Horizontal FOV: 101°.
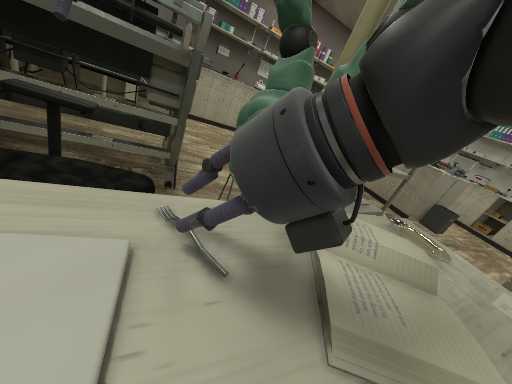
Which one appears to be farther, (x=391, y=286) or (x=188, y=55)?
(x=188, y=55)

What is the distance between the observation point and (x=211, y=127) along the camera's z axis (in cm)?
379.3

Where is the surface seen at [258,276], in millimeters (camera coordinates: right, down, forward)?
(3, 93, 231)

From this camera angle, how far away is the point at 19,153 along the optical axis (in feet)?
1.99

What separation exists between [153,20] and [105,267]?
1.52m

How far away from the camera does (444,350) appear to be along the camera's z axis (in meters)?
0.22

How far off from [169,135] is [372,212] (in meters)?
2.26

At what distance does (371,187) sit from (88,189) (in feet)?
13.84

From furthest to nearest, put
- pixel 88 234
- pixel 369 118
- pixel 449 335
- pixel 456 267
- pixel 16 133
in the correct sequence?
pixel 16 133, pixel 456 267, pixel 449 335, pixel 88 234, pixel 369 118

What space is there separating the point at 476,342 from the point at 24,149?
2214mm

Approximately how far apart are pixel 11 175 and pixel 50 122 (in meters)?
0.20

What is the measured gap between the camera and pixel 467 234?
4.06 m

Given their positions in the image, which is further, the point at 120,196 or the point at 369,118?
the point at 120,196

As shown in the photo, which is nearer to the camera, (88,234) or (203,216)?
(203,216)

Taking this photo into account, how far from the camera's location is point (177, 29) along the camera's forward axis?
124.6cm

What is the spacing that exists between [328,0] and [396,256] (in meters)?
5.10

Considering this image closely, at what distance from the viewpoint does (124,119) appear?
1.56 meters

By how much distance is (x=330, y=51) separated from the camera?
4410mm

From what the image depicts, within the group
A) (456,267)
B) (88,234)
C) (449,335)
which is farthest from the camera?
(456,267)

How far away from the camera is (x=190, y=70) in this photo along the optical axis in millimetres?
1364

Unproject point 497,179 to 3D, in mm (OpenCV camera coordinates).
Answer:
(5068, -262, 4420)

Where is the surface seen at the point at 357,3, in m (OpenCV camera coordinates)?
(1.695, -3.147, 3.516)

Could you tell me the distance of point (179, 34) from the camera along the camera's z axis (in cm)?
126.5
